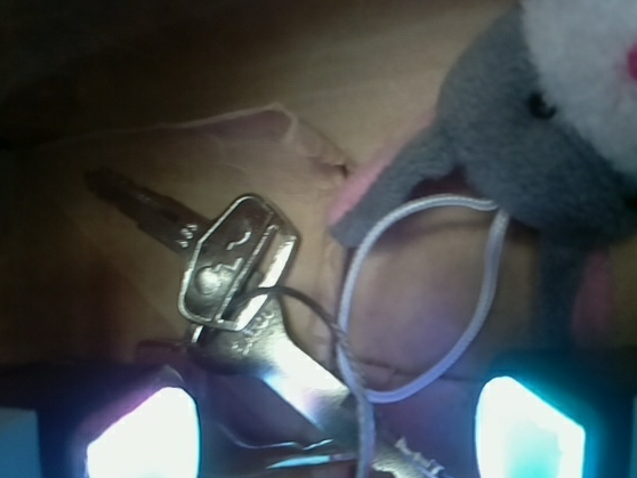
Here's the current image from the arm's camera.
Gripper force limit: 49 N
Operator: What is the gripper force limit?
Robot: 49 N
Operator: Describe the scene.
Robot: Metal keys lie on a brownish surface, joined to a grey plush animal by a pale cord loop. The plush is at the upper right, with a dark eye and a white fluffy area. Two bright, glowing shapes sit at the bottom edge of the dim image.
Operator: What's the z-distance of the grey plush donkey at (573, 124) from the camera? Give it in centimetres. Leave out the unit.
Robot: 4.2
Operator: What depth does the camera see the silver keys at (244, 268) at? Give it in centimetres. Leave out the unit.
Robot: 8.0
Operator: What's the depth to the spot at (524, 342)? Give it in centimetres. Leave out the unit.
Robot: 6.8
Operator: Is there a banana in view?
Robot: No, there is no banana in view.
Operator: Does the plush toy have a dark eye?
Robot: Yes, a dark eye is visible on the plush toy.
